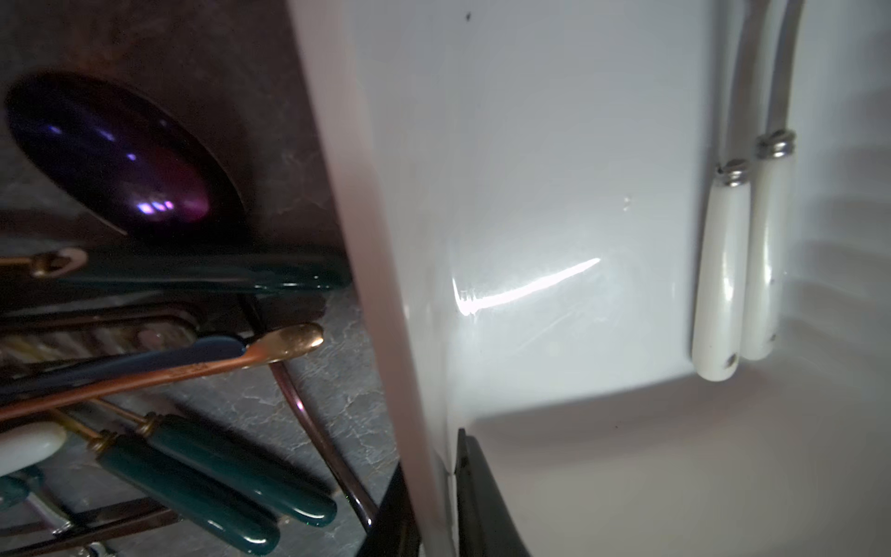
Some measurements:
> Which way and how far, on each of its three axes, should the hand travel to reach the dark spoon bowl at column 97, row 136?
The move is 74 mm to the left, 83 mm up and 10 mm forward.
